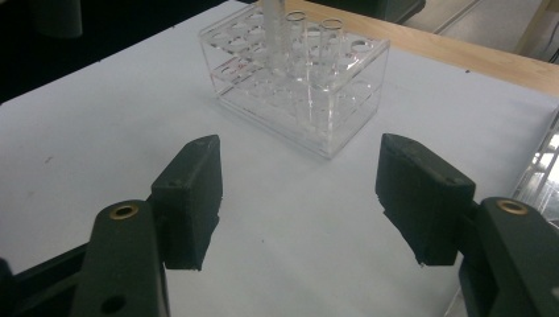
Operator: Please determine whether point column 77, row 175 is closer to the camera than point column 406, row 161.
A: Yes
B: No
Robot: B
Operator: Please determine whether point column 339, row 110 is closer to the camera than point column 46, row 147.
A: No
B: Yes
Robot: B
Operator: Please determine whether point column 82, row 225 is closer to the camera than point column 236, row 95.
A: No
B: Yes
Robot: B
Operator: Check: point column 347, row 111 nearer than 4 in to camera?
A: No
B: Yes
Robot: A
